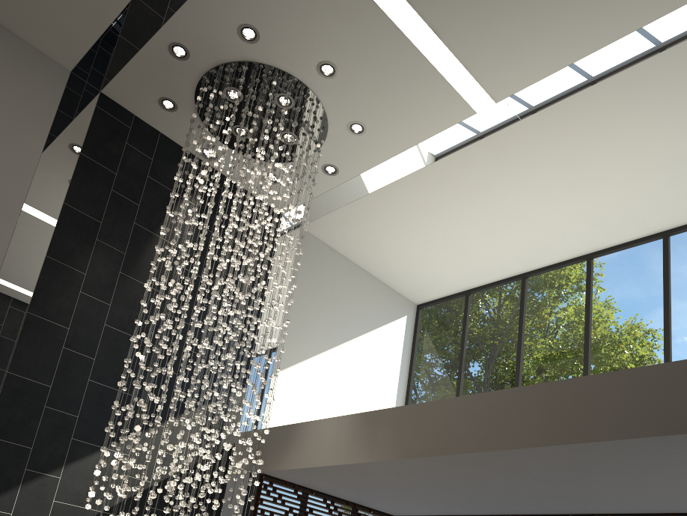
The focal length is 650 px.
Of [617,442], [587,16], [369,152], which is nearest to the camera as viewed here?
[617,442]

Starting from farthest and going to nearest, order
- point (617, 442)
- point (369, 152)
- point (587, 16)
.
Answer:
point (369, 152), point (587, 16), point (617, 442)

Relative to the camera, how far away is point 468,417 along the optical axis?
5.02 metres

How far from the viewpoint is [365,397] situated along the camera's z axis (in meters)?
8.26

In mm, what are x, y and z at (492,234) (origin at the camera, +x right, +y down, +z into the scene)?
(1758, -263, 7824)

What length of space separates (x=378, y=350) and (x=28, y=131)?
4.72 metres

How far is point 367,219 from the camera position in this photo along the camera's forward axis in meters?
7.96

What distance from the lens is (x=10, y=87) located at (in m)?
6.22

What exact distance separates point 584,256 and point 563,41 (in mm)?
3059

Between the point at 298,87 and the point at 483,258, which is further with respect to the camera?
the point at 483,258

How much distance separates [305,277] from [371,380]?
162 cm

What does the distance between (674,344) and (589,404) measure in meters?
2.77

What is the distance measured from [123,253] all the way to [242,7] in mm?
2429

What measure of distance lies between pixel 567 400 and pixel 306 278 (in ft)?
13.9

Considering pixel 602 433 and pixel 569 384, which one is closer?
pixel 602 433

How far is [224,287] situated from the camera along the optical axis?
7196 mm

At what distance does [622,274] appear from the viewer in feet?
24.3

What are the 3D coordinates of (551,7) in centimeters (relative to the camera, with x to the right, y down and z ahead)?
(156, -181, 534)

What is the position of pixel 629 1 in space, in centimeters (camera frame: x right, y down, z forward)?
(208, -181, 519)

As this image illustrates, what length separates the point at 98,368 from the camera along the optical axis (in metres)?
5.90

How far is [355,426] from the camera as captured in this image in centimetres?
592

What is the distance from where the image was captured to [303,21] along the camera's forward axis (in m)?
5.80

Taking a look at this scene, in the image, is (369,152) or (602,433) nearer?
(602,433)
